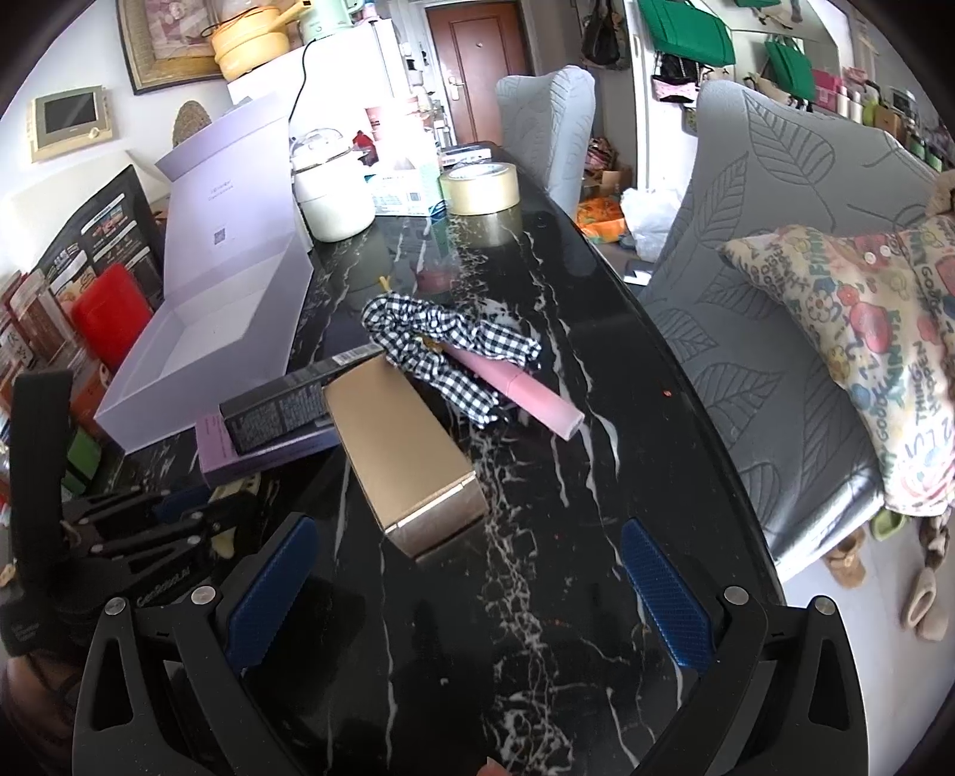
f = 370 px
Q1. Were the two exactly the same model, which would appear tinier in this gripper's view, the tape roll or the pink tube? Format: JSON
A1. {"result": "the tape roll"}

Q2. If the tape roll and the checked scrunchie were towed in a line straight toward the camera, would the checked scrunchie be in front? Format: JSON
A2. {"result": "yes"}

